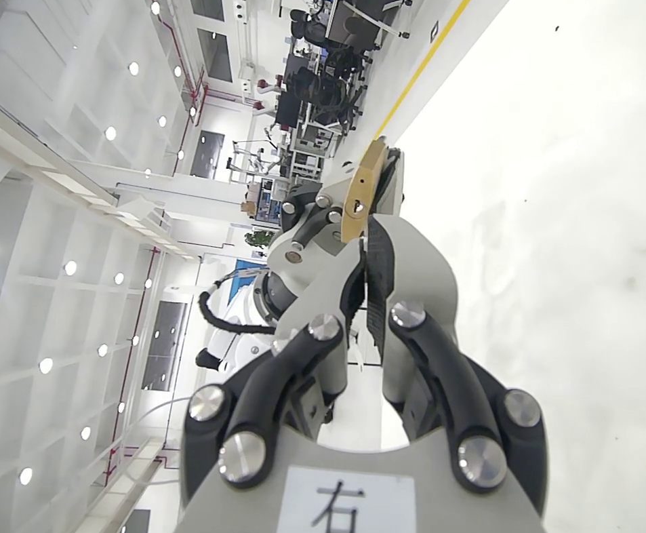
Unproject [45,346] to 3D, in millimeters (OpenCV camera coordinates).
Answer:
(-3273, 947, 3928)

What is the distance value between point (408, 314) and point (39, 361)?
16.855 feet

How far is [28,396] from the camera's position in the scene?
3.719 m

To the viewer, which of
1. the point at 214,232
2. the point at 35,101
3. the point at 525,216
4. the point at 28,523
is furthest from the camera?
the point at 214,232

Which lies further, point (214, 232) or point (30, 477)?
point (214, 232)

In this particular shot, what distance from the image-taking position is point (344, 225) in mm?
168

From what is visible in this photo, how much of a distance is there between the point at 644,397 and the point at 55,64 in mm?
4529

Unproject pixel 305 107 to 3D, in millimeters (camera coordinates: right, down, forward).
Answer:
(-237, -2281, 4504)

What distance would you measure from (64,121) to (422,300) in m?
4.491

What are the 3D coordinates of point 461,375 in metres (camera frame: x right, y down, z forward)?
(0.030, 0.024, 0.070)

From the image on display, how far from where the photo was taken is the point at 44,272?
3750 mm

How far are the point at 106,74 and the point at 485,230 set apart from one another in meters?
5.163

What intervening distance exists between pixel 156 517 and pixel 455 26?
7.244 m

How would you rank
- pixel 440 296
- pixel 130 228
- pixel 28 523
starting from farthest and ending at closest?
pixel 130 228 > pixel 28 523 > pixel 440 296

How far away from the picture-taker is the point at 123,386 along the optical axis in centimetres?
571.6

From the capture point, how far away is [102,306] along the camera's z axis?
16.408ft

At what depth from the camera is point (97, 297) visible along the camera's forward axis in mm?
4859

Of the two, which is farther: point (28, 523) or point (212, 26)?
point (212, 26)

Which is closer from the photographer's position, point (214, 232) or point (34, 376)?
point (34, 376)

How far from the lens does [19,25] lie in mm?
2511

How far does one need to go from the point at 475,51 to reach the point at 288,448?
480 millimetres

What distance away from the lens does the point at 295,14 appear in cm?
379.5

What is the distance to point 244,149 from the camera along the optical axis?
6.092 meters
